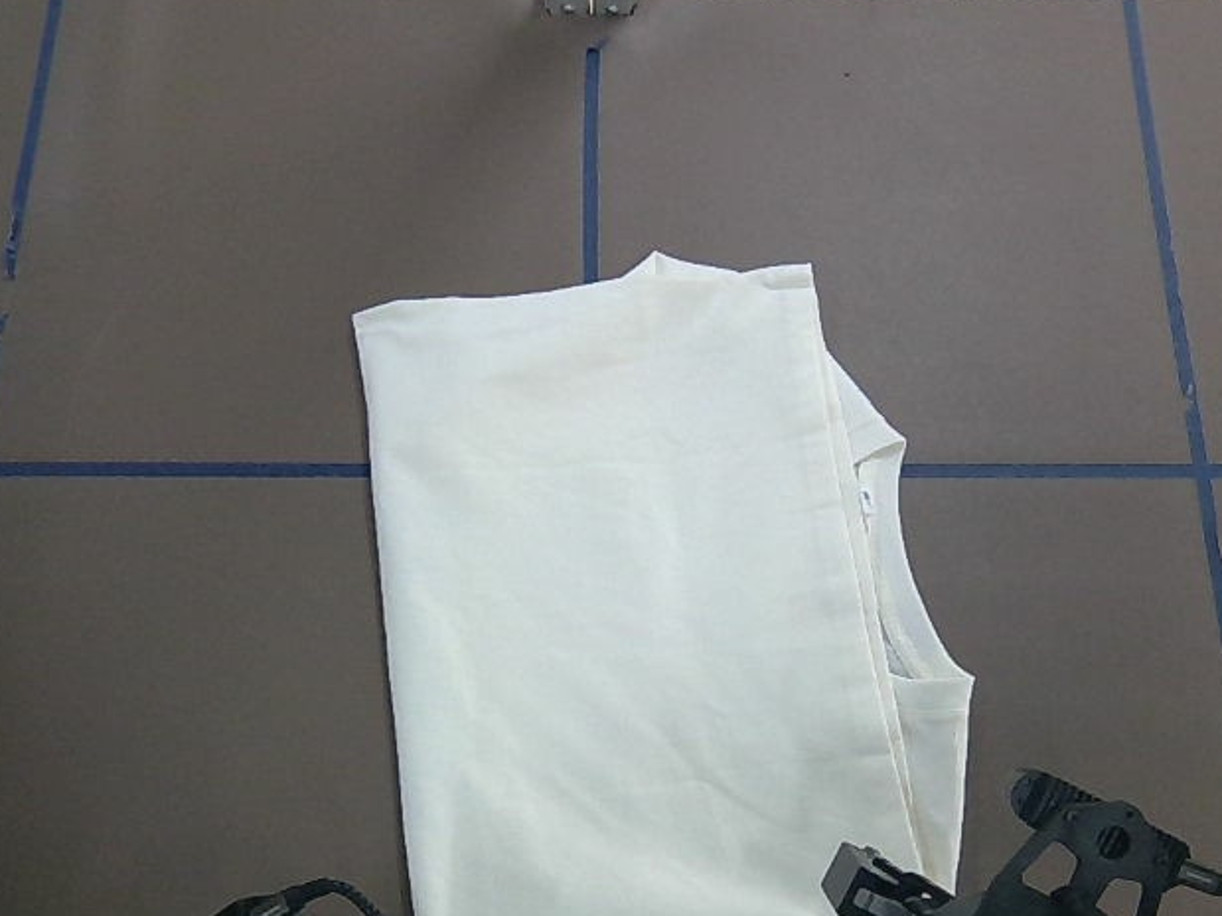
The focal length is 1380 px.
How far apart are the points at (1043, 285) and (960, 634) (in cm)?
27.1
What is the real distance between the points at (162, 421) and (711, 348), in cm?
36.6
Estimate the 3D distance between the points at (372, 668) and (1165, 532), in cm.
51.2
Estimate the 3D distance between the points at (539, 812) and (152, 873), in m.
0.23
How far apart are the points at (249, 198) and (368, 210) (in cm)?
8.4
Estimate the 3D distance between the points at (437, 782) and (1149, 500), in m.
0.49
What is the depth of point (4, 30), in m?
1.02
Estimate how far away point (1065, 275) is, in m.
0.96
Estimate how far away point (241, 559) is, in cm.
87.4
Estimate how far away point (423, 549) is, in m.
0.86
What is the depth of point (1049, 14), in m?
1.04
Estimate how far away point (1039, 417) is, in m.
0.92
